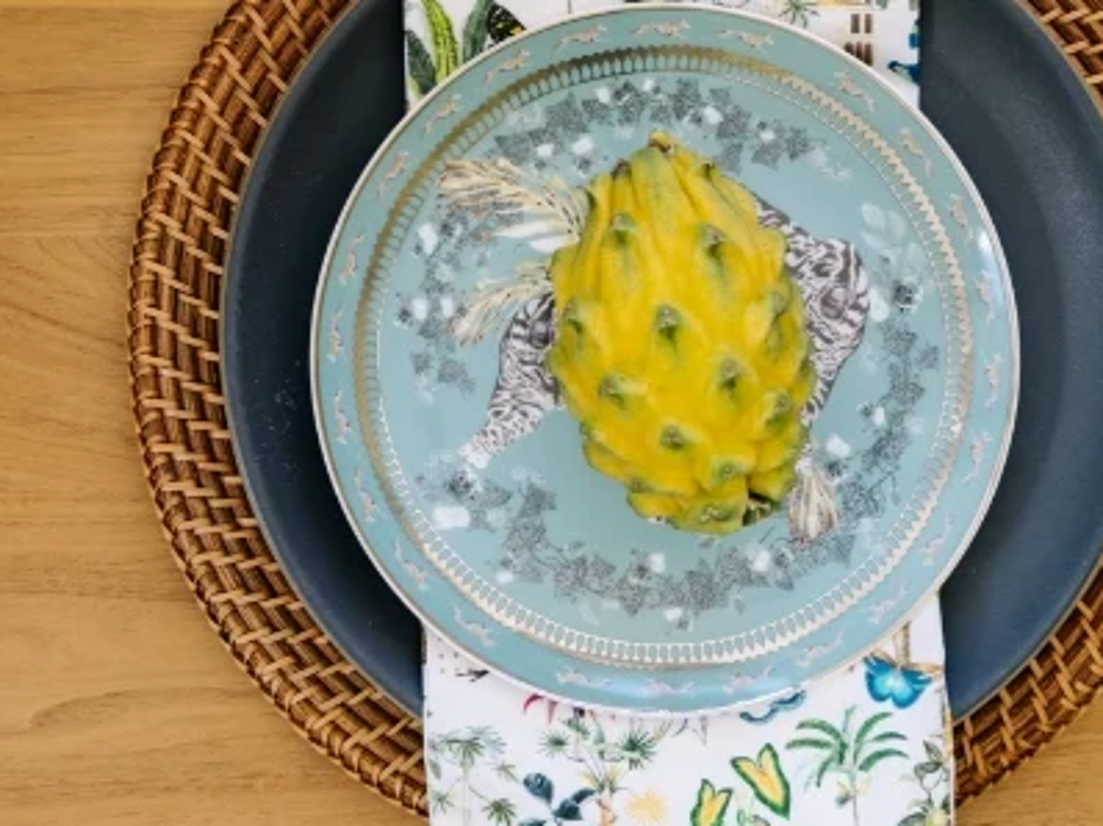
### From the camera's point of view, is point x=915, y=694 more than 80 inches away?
no

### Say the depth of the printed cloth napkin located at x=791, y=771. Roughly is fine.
I'd say 86 centimeters.

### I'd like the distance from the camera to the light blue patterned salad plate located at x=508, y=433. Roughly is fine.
It's about 87 centimeters away.

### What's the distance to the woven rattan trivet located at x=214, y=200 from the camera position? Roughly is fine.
It's 87 centimeters away.

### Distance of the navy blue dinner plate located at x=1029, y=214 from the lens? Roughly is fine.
It's 88 centimeters away.

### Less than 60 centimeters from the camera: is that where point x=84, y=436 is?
no

